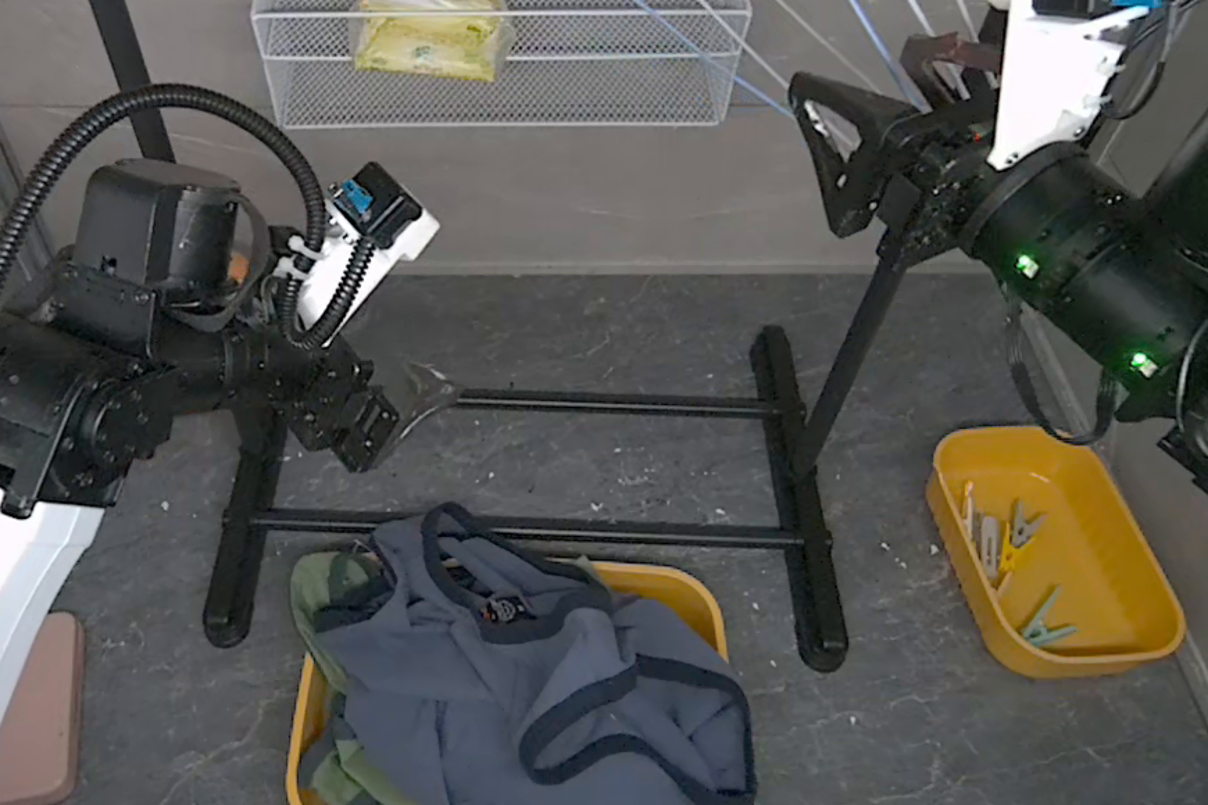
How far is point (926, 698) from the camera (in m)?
0.91
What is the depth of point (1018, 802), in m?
0.85
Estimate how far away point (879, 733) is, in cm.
88.4
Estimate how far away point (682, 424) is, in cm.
109.3
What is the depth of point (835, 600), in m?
0.94
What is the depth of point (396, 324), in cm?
119.8
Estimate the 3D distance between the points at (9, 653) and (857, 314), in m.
0.69
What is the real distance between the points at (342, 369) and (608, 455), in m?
0.59
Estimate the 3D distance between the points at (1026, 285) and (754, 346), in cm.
74.2
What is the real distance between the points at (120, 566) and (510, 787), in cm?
47.7
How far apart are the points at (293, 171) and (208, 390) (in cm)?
11.3
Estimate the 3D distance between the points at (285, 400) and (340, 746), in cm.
38.3
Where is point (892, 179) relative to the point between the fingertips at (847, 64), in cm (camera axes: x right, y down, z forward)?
-0.4, 6.8, -6.3
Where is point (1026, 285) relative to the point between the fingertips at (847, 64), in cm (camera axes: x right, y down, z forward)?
4.6, 11.4, -7.8
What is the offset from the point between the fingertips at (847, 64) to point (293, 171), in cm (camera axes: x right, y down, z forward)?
-26.9, 5.5, -1.4
